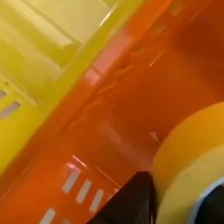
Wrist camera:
### From this vantage point, how far off is the spot at pixel (94, 121)?
(A) 0.266 metres (B) 0.138 metres
B

### How far into the scene is the spot at pixel (218, 206), counting from the camera?
(A) 0.075 metres (B) 0.132 metres (C) 0.043 metres (D) 0.231 metres
A

### Assess if the spot at pixel (133, 172) is at a larger distance from the camera than the spot at pixel (20, 174).
(A) No (B) Yes
B

### The spot at pixel (212, 146) and the spot at pixel (110, 140): which of them is farther from the lens?
(A) the spot at pixel (110, 140) (B) the spot at pixel (212, 146)
A

### Tell me how far it is between the spot at pixel (218, 206) and the spot at pixel (94, 121).
(A) 0.074 metres (B) 0.040 metres (C) 0.022 metres
A

### Between the spot at pixel (205, 65) and the spot at pixel (20, 174), what's the distance?
(A) 0.080 metres (B) 0.150 metres (C) 0.042 metres
A

